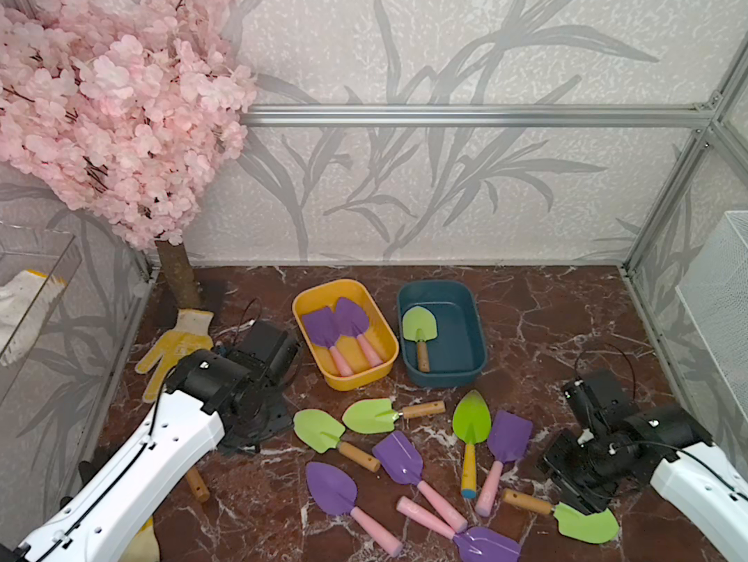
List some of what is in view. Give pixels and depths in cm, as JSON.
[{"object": "green square shovel wooden handle", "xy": [418, 325], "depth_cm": 110.8}, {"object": "green trowel yellow handle", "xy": [471, 419], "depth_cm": 96.9}, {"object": "white cotton glove", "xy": [1, 325], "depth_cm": 70.4}, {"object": "yellow storage box", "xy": [352, 343], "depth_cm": 108.1}, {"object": "dark teal storage box", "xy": [457, 357], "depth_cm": 104.6}, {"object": "pink cherry blossom tree", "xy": [127, 102], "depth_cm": 67.2}]
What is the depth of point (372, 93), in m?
0.956
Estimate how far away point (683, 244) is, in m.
1.096
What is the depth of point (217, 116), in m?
0.805
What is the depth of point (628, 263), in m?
1.256
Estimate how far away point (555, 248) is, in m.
1.249
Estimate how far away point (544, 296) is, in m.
1.172
